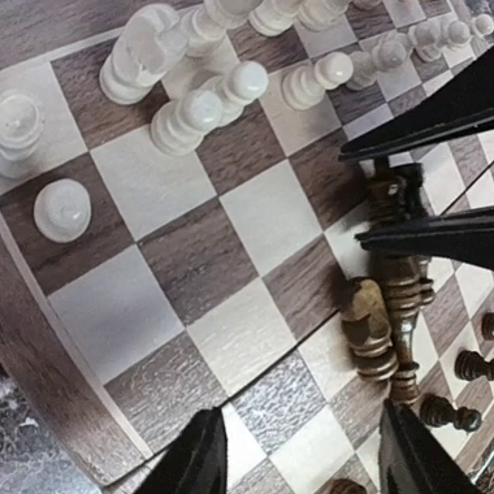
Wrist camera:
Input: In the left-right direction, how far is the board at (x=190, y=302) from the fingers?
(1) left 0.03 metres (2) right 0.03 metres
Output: (1)
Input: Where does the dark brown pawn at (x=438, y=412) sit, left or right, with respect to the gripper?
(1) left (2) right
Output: (2)
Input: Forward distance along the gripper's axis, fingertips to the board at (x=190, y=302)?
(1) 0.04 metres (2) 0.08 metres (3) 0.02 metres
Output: (1)
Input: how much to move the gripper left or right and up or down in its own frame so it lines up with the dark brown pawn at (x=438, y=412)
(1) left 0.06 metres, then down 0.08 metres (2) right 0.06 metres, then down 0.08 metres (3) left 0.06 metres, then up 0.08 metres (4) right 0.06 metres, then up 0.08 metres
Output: (2)
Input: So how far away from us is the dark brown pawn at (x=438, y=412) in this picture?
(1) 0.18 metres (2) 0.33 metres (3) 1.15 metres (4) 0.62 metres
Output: (1)
